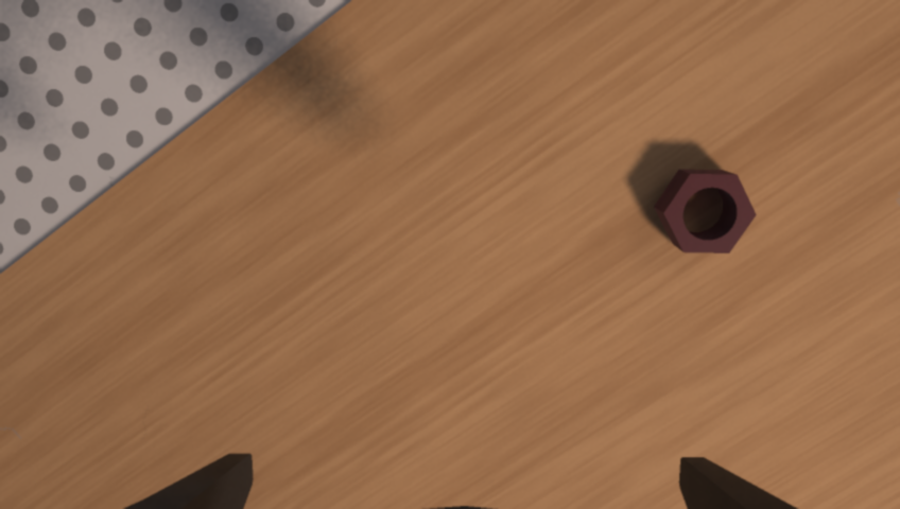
Where does the point at (294, 475) lie vertically with respect to the gripper's line of approach, according to the wrist camera, in millimetres? Return JSON. Count up as positive.
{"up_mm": -43}
After going 200 mm forward, am I still short of the nut? Return JSON.
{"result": false}
Is the point at (676, 472) less than 80 mm from where the fingers end? Return JSON.
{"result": false}
How far is the point at (125, 357) displaced sideways from the gripper fingers, in millimetres? Return JSON. Use signs: + is right.
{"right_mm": -92}
